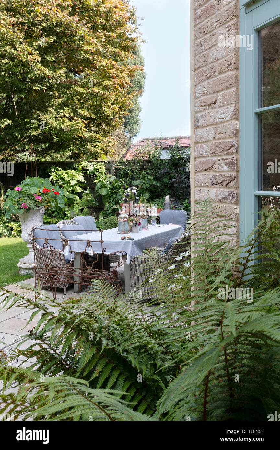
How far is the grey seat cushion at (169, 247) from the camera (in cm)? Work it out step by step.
Edge pixels: (174, 237), (163, 254)
Real size: about 23.8 cm
Size in the image = sqrt((174 - 163)^2 + (254 - 237)^2) = 20 px
Focal length: about 350 px
Depth = focal length * real size / size in the image = 350 * 23.8 / 20 = 416.5 cm
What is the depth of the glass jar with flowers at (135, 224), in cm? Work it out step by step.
Edge pixels: (132, 215), (132, 232)
Real size: about 25.8 cm
Size in the image = 232 - 215 = 17 px
Depth = focal length * real size / size in the image = 350 * 25.8 / 17 = 531.2 cm
